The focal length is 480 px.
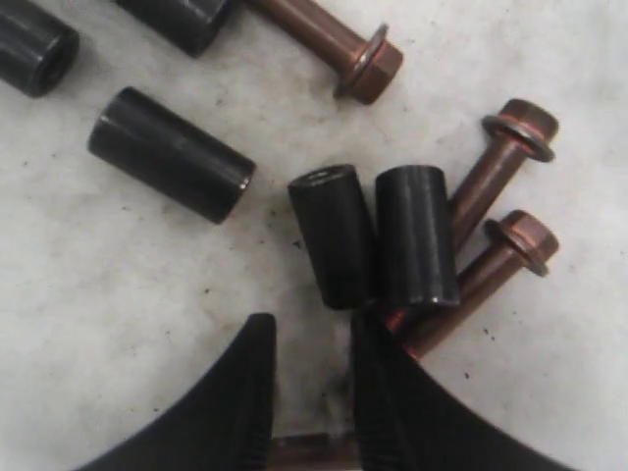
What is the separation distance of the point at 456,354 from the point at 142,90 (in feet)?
0.367

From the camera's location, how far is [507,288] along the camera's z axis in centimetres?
14.1

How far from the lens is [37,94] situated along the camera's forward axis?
0.337 feet

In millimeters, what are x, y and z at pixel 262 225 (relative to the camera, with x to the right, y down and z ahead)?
(-14, 3, 125)

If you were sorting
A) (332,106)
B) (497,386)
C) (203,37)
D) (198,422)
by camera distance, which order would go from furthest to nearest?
(497,386) → (332,106) → (203,37) → (198,422)

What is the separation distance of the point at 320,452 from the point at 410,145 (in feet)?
0.280

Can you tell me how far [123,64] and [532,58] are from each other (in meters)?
0.105

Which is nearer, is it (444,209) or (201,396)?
(201,396)

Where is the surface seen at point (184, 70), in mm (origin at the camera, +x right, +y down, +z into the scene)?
(-31, -34, 115)

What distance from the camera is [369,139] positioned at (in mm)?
126

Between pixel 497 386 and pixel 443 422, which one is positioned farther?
pixel 497 386

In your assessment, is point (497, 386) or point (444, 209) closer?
point (444, 209)

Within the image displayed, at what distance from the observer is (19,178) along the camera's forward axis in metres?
0.113

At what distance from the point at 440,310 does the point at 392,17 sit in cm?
7.6

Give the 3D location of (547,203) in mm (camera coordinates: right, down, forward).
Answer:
(67, -3, 139)

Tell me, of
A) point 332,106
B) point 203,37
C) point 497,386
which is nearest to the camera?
point 203,37

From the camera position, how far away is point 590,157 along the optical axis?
139 millimetres

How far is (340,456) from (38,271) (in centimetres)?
9.0

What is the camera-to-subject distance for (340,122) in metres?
0.124

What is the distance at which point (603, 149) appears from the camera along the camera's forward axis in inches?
5.50

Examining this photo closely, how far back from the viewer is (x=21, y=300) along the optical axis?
0.384ft

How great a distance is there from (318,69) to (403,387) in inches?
3.05

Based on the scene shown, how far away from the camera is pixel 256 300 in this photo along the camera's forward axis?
128 mm
